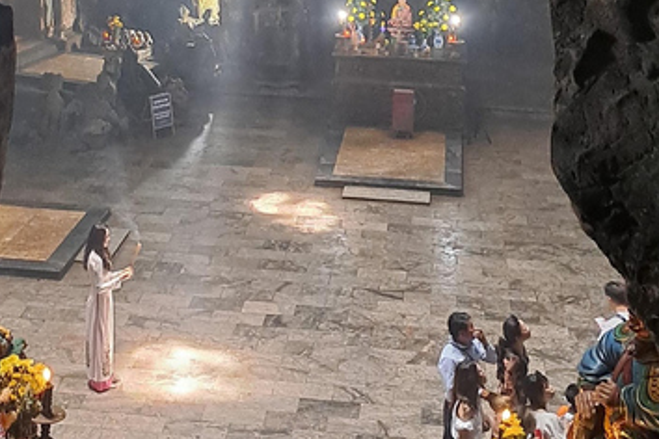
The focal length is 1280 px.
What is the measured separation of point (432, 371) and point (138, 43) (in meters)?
12.9

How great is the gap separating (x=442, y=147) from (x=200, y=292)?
25.5ft

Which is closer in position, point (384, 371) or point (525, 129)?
point (384, 371)

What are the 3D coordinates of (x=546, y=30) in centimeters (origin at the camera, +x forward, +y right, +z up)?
(2833, 471, 412)

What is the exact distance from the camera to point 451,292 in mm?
17632

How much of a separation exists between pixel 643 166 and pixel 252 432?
27.1ft

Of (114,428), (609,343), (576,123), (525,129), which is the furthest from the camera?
(525,129)

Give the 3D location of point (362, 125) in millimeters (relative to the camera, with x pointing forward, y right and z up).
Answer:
(24815, 620, 1815)

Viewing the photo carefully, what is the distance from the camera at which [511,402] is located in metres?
10.1

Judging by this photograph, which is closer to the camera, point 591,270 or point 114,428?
point 114,428

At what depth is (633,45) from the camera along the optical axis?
627cm

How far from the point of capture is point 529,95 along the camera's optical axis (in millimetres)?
27381

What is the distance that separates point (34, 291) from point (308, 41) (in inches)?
488

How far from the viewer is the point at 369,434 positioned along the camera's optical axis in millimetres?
13839

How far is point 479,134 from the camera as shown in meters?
25.1

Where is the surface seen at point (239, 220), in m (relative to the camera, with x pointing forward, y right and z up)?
(20.09, -1.42, -0.01)

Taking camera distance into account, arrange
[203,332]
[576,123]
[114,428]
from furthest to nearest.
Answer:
[203,332], [114,428], [576,123]

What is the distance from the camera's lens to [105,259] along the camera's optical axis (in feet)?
46.9

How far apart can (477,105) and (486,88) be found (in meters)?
2.41

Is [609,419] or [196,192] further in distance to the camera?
[196,192]

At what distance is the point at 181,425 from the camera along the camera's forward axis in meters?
13.8

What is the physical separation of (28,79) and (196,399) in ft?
38.3

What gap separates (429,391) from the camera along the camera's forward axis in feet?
48.9
